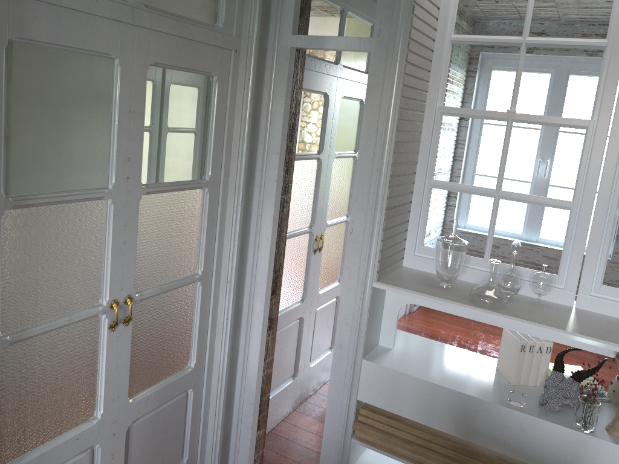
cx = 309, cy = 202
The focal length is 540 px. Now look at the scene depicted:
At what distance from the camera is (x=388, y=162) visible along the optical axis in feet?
7.04

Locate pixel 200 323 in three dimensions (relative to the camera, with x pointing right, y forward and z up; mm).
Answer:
(-483, 2367, -537)

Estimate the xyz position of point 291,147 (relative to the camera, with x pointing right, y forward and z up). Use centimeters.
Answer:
(-9, 257, 26)

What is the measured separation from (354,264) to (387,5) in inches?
41.3

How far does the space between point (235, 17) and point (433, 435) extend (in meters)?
1.90

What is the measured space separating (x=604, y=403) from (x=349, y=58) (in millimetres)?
2219

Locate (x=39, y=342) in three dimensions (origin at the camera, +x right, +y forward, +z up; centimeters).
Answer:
(-84, 167, -44)

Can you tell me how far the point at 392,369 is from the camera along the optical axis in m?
2.23

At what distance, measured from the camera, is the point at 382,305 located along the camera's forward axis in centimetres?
240

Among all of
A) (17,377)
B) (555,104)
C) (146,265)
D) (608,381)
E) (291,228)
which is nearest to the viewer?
(17,377)

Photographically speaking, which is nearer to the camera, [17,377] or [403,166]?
[17,377]

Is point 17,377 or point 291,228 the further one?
point 291,228

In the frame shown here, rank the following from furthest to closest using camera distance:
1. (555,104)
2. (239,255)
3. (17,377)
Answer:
(239,255) → (555,104) → (17,377)

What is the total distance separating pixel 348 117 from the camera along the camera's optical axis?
338cm

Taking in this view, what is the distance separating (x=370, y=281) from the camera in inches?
87.8

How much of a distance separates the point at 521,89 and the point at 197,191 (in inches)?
55.5

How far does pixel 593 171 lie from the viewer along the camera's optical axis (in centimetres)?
209

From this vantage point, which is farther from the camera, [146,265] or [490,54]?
[490,54]

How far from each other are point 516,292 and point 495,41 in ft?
3.41

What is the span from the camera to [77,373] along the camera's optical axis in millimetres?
1826

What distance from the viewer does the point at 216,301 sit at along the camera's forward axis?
2.42 metres

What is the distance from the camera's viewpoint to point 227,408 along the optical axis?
2605 mm

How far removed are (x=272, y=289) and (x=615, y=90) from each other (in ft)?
5.60
